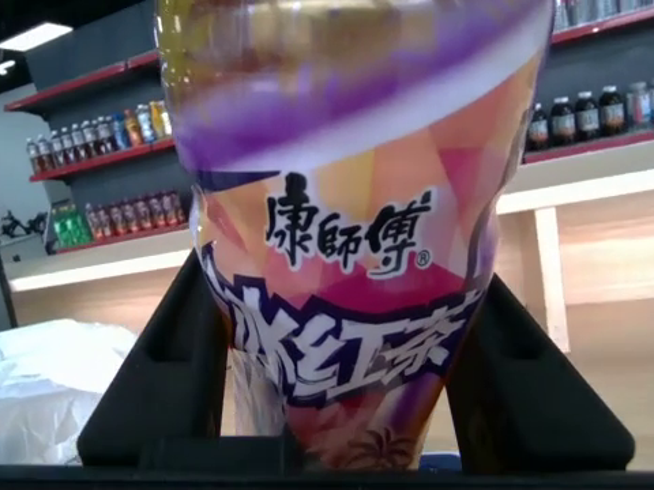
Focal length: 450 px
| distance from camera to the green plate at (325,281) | no green plate in view |
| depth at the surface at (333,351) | 0.077 m |
